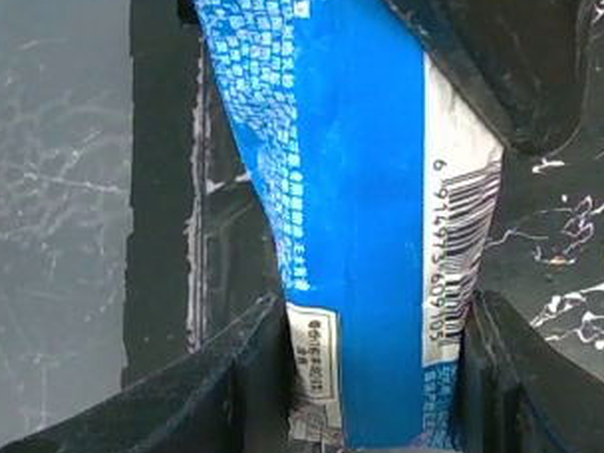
What distance separates the blue packet near [342, 171] from the camera? [centimeters]
That's 11.3 cm.

If I'm looking through this camera, how far away is the surface at [603, 301]? [centimeters]
It's 34.3 cm away.

Is the separation between the surface at [175, 354] and the camera under 100 cm? Reply YES or NO.
YES.

I want to know how far the surface at [374, 235] is from the camera. [centimeters]
Estimated at 11.6 cm.

Using depth, how far is the surface at [400, 163] from the blue packet near [342, 171]? [centimeters]
0.8 cm or so.

